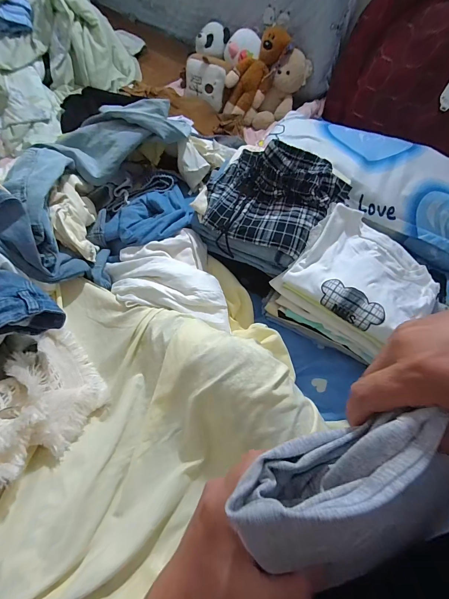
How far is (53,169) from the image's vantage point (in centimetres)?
54.8

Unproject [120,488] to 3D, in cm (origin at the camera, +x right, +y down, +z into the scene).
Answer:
(-15.2, 27.5, 42.3)

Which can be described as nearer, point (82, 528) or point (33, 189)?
point (82, 528)

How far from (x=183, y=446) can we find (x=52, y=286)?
1.232 ft

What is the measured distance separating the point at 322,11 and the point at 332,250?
34.37 inches

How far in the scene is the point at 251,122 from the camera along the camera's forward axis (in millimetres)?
1100

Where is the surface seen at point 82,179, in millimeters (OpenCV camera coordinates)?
(-321, -271, 657)

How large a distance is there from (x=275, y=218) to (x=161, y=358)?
353 millimetres

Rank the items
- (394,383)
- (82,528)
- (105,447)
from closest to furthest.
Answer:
(394,383), (82,528), (105,447)

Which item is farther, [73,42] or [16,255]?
[73,42]

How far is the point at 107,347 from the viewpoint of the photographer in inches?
22.05

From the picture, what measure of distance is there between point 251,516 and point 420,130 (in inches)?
42.73

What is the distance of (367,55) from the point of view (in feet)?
2.972

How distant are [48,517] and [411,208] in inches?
35.64

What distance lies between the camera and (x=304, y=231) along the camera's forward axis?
574 mm

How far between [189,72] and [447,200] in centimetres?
98.9

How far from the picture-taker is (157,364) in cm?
50.8

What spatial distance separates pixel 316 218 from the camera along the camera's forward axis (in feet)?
1.914

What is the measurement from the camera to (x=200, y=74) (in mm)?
1081

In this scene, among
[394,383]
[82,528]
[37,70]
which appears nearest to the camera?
[394,383]

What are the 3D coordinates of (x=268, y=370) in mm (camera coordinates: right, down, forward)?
(64, 102, 421)

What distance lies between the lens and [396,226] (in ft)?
2.373

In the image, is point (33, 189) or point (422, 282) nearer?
point (33, 189)
